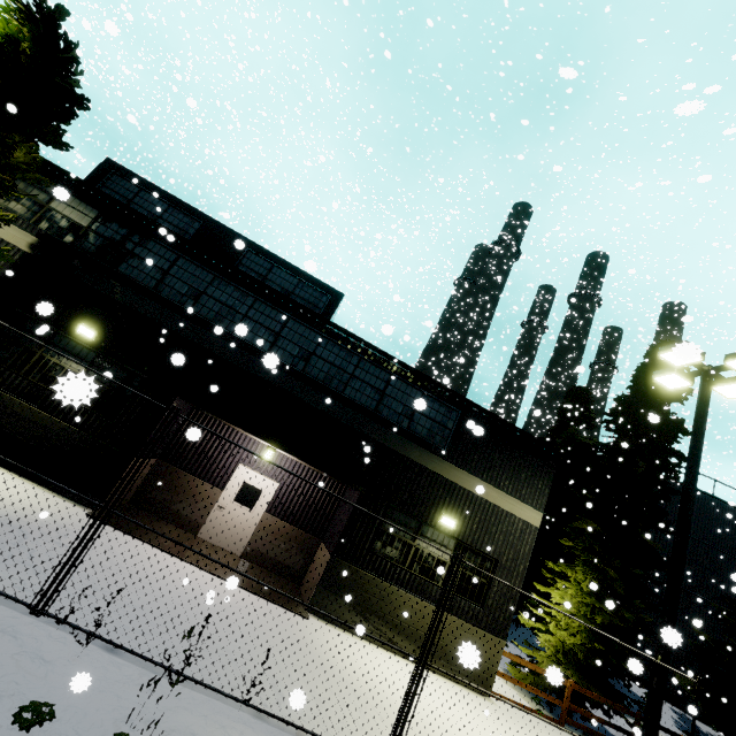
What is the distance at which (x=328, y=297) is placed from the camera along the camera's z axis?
1580 centimetres

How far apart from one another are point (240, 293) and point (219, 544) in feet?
26.3

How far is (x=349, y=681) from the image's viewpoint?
7.44m

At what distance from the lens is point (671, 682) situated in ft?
66.1

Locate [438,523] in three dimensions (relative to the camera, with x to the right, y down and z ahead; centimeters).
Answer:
(220, 485, 1146)

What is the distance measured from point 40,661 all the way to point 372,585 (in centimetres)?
799

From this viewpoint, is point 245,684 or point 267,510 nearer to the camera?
point 245,684

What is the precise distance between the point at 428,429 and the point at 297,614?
641cm

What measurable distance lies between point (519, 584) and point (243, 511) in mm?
9132

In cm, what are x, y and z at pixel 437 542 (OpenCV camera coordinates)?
(217, 543, 1146)

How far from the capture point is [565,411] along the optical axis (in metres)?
26.3

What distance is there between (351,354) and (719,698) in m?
23.9

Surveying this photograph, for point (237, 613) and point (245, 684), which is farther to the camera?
point (237, 613)

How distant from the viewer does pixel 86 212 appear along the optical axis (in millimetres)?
11273

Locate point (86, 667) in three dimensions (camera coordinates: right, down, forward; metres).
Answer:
(-3.40, 3.62, 4.45)

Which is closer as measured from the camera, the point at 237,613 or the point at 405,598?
the point at 237,613

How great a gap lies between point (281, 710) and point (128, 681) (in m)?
2.28

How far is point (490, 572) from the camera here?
11.6 m

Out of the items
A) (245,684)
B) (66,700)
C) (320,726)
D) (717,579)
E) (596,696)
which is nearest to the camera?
(66,700)

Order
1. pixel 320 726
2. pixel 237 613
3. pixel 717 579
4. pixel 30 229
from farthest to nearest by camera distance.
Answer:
pixel 717 579
pixel 30 229
pixel 237 613
pixel 320 726

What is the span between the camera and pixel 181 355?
5.39 metres

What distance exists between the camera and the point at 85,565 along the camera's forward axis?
22.0 feet

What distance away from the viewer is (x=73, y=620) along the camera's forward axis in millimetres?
5121
